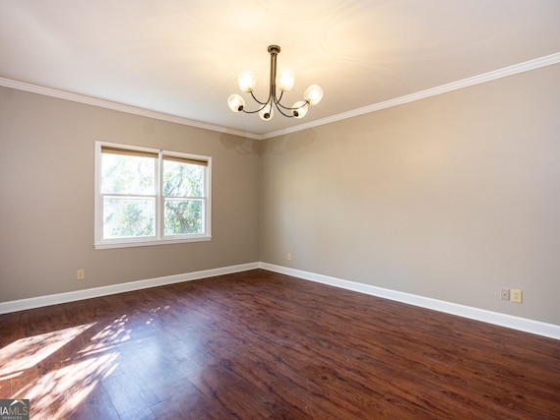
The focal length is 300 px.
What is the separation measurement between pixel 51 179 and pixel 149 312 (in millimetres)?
2070

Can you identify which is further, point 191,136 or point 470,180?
point 191,136

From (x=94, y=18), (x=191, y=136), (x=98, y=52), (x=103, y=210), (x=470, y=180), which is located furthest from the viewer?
(x=191, y=136)

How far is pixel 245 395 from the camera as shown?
197 cm

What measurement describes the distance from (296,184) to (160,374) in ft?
12.2

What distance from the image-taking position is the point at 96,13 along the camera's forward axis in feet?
7.33

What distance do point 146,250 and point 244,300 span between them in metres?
1.76

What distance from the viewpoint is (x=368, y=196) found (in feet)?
14.1

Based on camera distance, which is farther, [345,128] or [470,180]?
[345,128]

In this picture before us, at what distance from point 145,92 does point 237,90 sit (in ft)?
3.91

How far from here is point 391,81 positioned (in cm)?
336

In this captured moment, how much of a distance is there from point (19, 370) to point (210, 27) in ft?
10.00

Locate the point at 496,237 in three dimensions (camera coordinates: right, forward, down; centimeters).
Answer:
(232, 316, 30)

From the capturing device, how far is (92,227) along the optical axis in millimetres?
4005

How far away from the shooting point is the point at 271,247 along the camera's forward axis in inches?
229

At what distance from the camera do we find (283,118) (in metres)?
4.82

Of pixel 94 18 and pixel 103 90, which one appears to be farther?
pixel 103 90

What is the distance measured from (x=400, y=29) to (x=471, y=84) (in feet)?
4.85

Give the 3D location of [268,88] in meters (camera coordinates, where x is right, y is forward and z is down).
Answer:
(-0.14, 3.58, -1.47)

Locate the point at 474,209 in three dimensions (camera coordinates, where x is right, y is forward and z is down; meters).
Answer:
(2.18, 3.30, -0.01)

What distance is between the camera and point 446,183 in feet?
11.6

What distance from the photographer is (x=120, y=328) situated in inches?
120

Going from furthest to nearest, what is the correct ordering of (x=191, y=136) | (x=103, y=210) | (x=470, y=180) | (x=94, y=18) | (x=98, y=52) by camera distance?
(x=191, y=136)
(x=103, y=210)
(x=470, y=180)
(x=98, y=52)
(x=94, y=18)
